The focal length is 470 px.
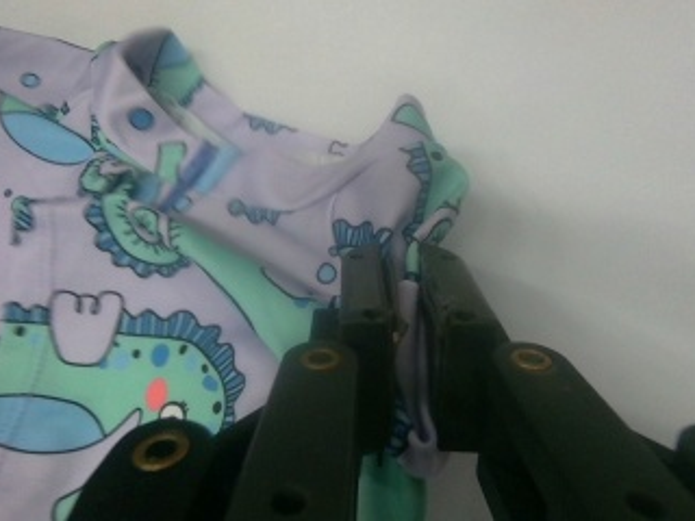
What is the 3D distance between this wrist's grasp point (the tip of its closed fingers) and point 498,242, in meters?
0.053

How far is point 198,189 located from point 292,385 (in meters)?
0.104

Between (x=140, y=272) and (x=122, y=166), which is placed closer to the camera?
(x=140, y=272)

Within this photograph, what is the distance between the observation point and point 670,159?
152 mm

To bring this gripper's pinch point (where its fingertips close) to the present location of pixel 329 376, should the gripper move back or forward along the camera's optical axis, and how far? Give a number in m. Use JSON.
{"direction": "back", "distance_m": 0.046}

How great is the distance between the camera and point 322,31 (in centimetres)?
20.2

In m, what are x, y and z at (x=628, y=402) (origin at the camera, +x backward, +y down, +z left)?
(-0.123, 0.037, -0.074)

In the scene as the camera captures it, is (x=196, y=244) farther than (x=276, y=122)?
No

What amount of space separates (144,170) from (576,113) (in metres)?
0.152

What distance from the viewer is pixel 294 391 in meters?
0.064

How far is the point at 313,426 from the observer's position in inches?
2.24

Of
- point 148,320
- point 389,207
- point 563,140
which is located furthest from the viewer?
point 563,140

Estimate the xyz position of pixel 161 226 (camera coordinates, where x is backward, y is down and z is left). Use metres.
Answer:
(-0.140, -0.010, 0.055)

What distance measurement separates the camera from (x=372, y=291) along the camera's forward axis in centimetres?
8.4

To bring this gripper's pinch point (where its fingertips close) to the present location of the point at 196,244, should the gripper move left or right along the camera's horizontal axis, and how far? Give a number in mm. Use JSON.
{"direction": "left", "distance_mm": 51}

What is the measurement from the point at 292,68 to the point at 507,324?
0.133 metres

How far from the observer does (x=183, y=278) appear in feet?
0.415

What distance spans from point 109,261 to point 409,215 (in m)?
0.090

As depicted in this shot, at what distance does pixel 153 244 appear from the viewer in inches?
5.41

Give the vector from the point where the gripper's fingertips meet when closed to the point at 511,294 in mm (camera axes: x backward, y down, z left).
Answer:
(-28, 4, -39)

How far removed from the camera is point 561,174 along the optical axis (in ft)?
0.509

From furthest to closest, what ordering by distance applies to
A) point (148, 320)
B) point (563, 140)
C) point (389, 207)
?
point (563, 140) → point (148, 320) → point (389, 207)

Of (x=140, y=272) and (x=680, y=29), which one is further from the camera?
(x=680, y=29)

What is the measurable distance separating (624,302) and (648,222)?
0.029 m

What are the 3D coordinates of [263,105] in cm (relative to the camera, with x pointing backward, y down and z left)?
(-18.8, -6.2, 3.3)

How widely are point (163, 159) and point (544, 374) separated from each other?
141 mm

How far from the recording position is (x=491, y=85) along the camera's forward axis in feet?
0.576
